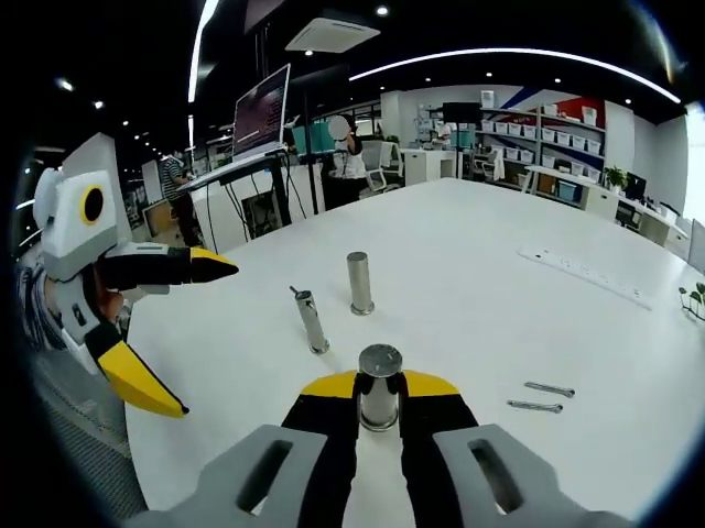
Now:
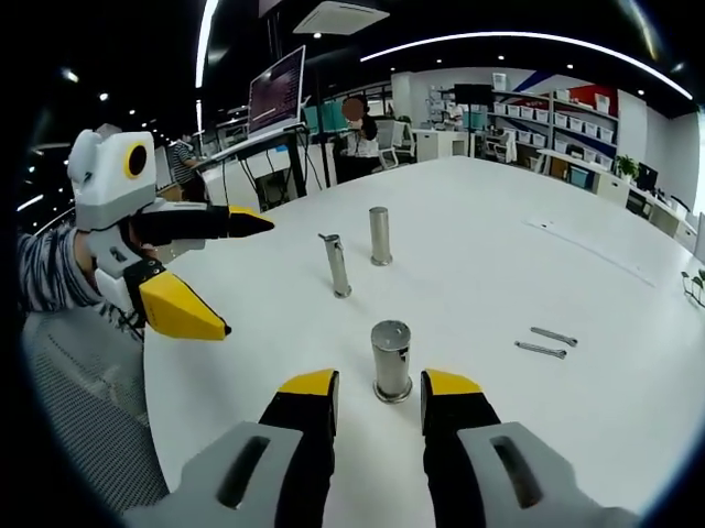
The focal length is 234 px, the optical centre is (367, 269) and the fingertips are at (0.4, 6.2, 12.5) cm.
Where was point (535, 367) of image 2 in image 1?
[528, 426]
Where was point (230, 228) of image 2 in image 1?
[193, 273]
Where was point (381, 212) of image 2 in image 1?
[360, 260]
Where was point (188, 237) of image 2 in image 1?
[152, 282]
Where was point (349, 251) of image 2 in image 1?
[328, 296]
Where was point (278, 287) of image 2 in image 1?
[250, 337]
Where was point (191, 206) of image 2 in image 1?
[153, 248]
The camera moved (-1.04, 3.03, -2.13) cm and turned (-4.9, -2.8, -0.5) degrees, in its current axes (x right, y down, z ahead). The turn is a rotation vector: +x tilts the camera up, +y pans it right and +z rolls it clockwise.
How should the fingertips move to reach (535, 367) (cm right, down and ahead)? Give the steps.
In image 1: (528, 426)
Lens distortion: too large to triangulate
Depth ≈ 13.6 cm
Right of the camera ≈ 13.2 cm
Down from the camera ≈ 7.7 cm
From the fingertips = (right, down, depth) − fingertips = (13.2, 7.7, 13.6) − (0.4, 6.2, 12.5) = (12.8, 1.5, 1.1) cm
Would closing now pinch that exact spot? no
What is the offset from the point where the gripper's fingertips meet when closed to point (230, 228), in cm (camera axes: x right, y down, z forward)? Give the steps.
In image 1: (193, 273)
Lens distortion: too large to triangulate
Depth ≈ 17.7 cm
Right of the camera ≈ -11.9 cm
Down from the camera ≈ -3.6 cm
From the fingertips = (right, down, depth) − fingertips = (-11.9, -3.6, 17.7) − (0.4, 6.2, 12.5) = (-12.3, -9.8, 5.2) cm
Would closing now pinch that exact spot? no
